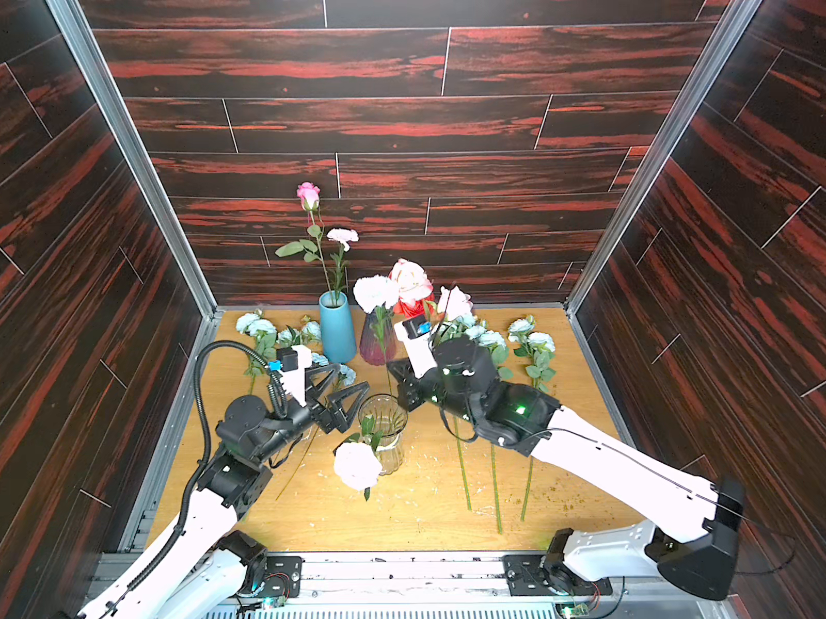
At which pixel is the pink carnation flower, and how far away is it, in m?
(346, 235), 0.892 m
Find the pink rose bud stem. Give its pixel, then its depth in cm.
(308, 193), 86.0 cm
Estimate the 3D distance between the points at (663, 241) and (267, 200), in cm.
94.4
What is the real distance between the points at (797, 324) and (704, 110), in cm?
48.3
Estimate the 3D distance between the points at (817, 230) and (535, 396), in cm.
51.3
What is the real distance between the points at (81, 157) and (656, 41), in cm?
111.7
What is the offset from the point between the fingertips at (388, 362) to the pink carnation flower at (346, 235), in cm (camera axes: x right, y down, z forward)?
-9.1, -28.9, 20.8
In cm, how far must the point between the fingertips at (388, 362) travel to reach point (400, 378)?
10.9
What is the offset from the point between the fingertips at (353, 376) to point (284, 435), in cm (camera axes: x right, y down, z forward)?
-10.4, 8.5, -7.6
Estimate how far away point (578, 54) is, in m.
0.72
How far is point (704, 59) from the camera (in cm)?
73.1
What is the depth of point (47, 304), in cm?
64.5
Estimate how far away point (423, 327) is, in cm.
56.1
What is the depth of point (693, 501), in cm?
40.7
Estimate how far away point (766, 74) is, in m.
0.64
